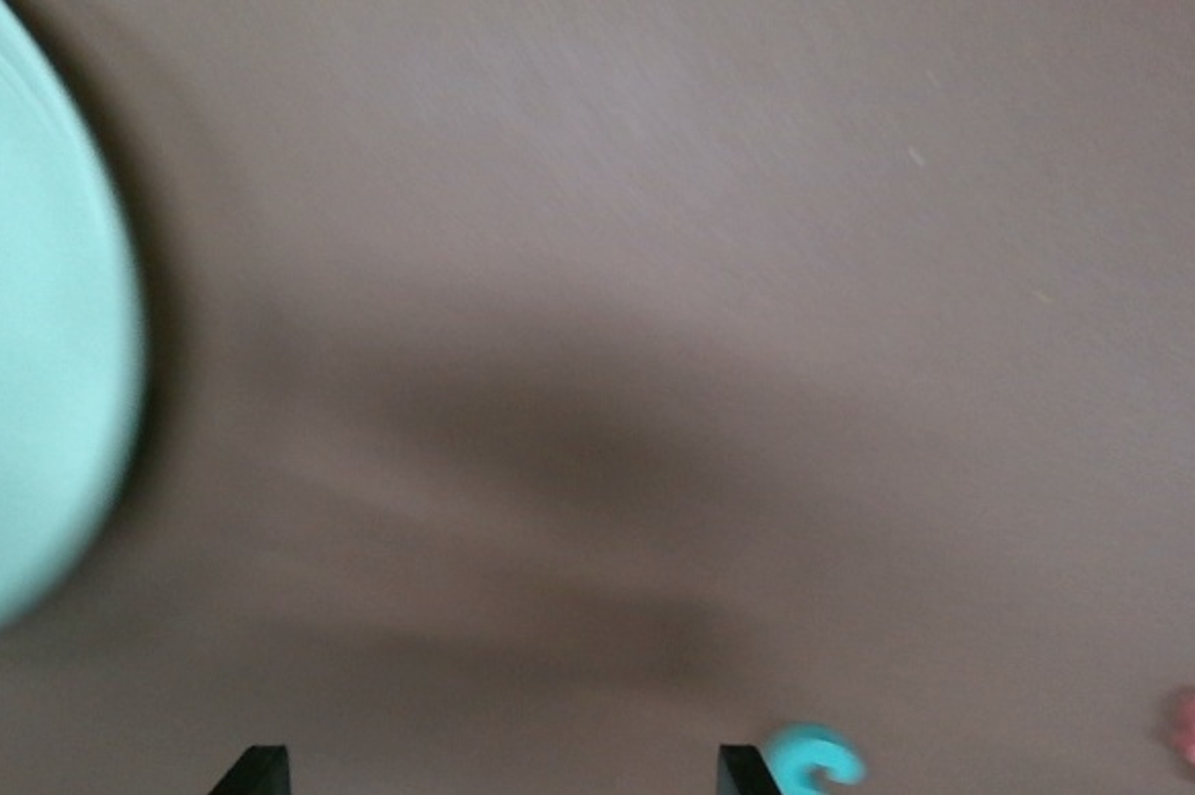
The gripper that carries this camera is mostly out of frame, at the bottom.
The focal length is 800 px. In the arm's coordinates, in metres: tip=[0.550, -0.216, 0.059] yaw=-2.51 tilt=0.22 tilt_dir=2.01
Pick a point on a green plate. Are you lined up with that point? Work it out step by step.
Green plate: pixel (17, 306)
Where the gripper would land: (526, 614)
Error right in the image ≈ -0.130 m
Error up in the image ≈ 0.089 m
Image right, in the arm's axes = (cos(yaw), sin(yaw)) = (cos(-2.51), sin(-2.51)) = (-0.807, -0.590)
Image up, in the arm's axes = (-sin(yaw), cos(yaw)) = (0.590, -0.807)
Move = error right × image right + error up × image up = -0.130 × (-0.807, -0.590) + 0.089 × (0.590, -0.807) = (0.157, 0.005) m
Target = tip + move = (0.550, -0.216) + (0.157, 0.005) = (0.707, -0.211) m
Length of the move = √(0.157² + 0.005²) = 0.157 m
Lined up (within 0.02 m)? 0.157 ≥ 0.02, so no
